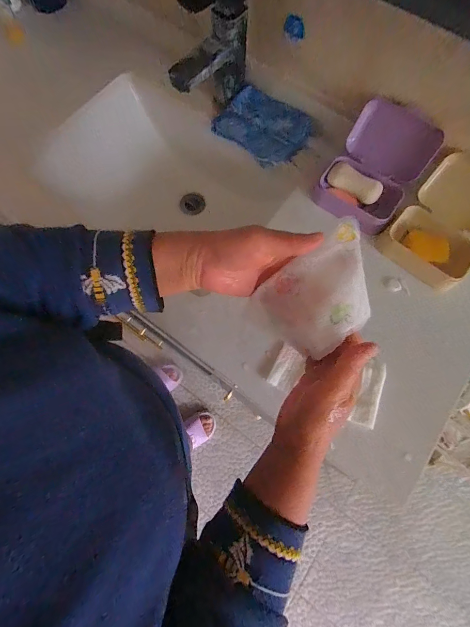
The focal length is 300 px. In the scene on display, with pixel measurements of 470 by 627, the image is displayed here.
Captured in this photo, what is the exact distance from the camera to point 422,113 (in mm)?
455

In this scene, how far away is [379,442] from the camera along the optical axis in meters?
0.412

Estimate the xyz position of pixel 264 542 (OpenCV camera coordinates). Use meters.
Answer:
(0.025, 0.195, 0.256)

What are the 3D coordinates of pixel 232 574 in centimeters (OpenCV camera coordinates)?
(-0.2, 21.9, 25.2)

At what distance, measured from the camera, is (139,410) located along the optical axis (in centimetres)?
32.3

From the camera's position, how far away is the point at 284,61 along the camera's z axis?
0.512m

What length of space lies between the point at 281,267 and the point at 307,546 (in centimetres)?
119.1

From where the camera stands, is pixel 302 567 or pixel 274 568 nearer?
pixel 274 568

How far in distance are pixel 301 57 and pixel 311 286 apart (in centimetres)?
45.8

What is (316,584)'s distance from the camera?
1039mm

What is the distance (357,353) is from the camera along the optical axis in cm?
26.1

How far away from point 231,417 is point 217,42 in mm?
1115

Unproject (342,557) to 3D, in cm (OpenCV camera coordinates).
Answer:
(38.7, 87.4, 107.5)

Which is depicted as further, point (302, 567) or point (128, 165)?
point (302, 567)

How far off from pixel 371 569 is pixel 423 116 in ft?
4.470

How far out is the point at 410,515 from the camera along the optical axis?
1.111 metres

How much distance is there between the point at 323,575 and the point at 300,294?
1.229 meters

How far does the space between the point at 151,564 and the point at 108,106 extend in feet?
2.309

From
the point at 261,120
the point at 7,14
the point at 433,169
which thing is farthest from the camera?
the point at 7,14

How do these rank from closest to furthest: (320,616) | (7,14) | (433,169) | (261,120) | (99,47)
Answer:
(433,169), (261,120), (7,14), (99,47), (320,616)

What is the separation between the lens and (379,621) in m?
1.011

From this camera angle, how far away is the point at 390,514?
1.109 meters

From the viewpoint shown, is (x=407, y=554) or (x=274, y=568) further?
(x=407, y=554)
